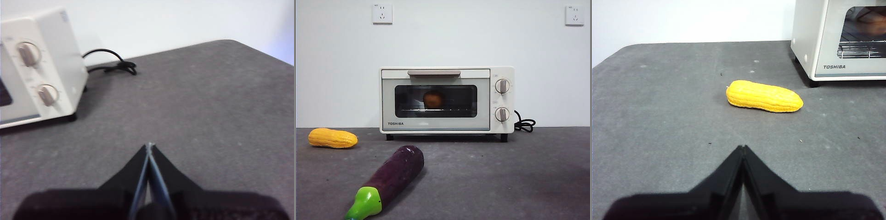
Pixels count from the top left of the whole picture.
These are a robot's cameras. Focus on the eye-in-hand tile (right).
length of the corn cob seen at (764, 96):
0.14 m
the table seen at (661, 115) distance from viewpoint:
0.36 m
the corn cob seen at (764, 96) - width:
0.04 m
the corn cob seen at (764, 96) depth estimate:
0.35 m
